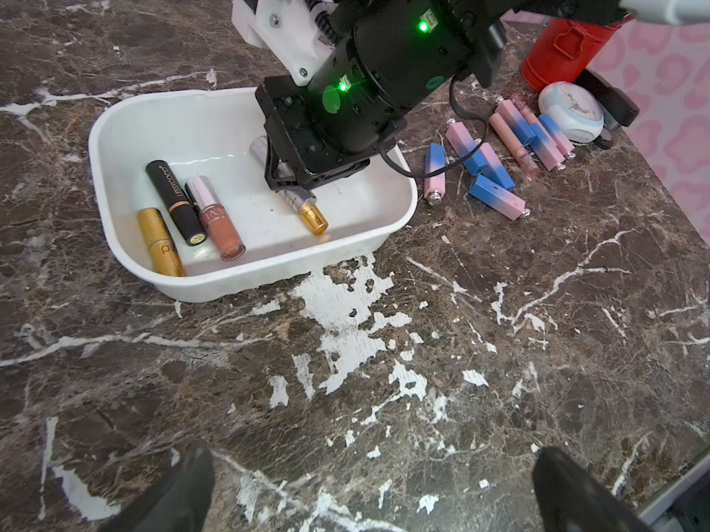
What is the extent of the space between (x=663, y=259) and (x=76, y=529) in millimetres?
691

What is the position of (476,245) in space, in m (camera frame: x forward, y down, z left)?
(0.391, -0.023, -0.144)

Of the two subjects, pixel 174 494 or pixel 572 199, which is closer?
pixel 174 494

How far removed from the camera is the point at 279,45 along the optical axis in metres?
0.24

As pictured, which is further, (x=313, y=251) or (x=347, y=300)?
(x=347, y=300)

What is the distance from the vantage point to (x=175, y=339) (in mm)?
276

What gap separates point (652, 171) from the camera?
1.832 feet

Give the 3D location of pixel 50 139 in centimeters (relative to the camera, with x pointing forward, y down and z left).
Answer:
(32.4, -10.7, 27.3)

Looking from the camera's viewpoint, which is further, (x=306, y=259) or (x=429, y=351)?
(x=429, y=351)

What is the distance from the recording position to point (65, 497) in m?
0.22

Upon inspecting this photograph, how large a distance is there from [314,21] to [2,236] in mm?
284

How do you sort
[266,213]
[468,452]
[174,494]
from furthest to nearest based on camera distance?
[266,213] → [468,452] → [174,494]

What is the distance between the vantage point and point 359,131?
0.728ft

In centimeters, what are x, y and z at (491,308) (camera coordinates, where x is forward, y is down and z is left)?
(35.8, 4.3, -15.0)

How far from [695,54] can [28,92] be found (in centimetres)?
91.1

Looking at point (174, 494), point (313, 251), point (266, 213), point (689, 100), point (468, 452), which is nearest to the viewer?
point (174, 494)

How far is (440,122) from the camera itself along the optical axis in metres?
0.47

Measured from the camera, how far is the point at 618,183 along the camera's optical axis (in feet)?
1.71

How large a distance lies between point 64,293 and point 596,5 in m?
0.36

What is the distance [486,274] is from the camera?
37.6 cm

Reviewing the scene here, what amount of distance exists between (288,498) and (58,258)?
250mm

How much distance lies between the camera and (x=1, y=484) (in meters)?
0.22

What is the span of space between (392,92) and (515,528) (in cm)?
32.8
